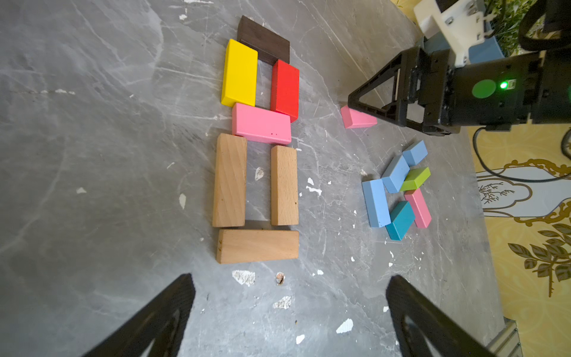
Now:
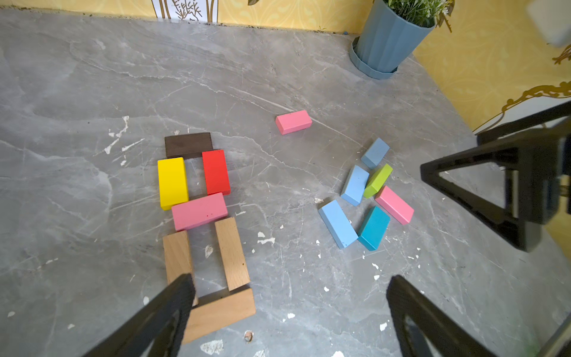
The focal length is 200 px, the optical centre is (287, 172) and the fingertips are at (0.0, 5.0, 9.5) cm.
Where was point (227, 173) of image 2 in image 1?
[298, 98]
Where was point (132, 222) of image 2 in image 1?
[182, 97]
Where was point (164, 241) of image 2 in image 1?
[221, 139]
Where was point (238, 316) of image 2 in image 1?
[279, 255]
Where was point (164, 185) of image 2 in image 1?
[232, 73]
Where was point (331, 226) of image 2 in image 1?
[372, 202]
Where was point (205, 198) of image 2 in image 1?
[272, 113]
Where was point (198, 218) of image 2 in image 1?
[261, 132]
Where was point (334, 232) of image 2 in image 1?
[373, 209]
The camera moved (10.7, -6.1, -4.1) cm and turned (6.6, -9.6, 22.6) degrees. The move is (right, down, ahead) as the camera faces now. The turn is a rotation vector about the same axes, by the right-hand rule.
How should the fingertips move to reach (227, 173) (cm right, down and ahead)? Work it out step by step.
In image 1: (298, 98)
Lens distortion: small
Corrected for the turn = (298, 98) rotated by (-6.6, 9.6, -22.6) degrees = (306, 117)
Shift in x = 306 - 227 = 79 px
Pixels from centre = 306 - 287 = 19 px
Depth = (focal length × move right - pixels from centre × move ahead) / shift = (200 × 10.7 - 19 × (-4.1)) / 79 = (2140 - (-77.9)) / 79 = 2217.9 / 79 = 28.1 cm
Right of the camera = (x - centre x) × depth / focal length = (227 - 287) × 28.1 / 200 = -8.4 cm
Down from the camera = (y - centre y) × depth / focal length = (173 - 172) × 28.1 / 200 = 0.1 cm
Offset = (right, down, depth) - fingertips = (-8.4, 0.1, 28.1) - (0.0, 5.0, 9.5) = (-8.4, -4.9, 18.6) cm
Between the fingers? no
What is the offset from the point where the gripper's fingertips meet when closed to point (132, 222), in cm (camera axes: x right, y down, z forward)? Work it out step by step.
In image 1: (182, 97)
Lens distortion: small
Corrected for the turn = (182, 97) rotated by (-6.6, 9.6, -22.6) degrees = (209, 161)
Shift in x = 209 - 132 = 77 px
Pixels from centre = 209 - 287 = -78 px
Depth = (focal length × move right - pixels from centre × move ahead) / shift = (200 × 10.7 - (-78) × (-4.1)) / 77 = (2140 - 319.8) / 77 = 1820.2 / 77 = 23.6 cm
Right of the camera ≈ -18.3 cm
Down from the camera ≈ 5.5 cm
Offset = (right, down, depth) - fingertips = (-18.3, 5.5, 23.6) - (0.0, 5.0, 9.5) = (-18.3, 0.5, 14.1) cm
Between the fingers? no
